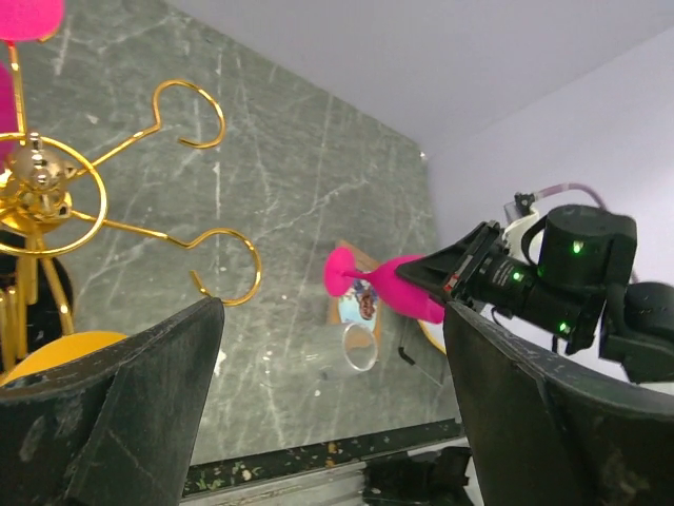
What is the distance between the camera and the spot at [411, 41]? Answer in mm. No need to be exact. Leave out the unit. 787
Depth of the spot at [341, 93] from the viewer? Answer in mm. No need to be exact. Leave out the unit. 916
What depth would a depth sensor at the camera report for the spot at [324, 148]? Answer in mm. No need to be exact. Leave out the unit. 846
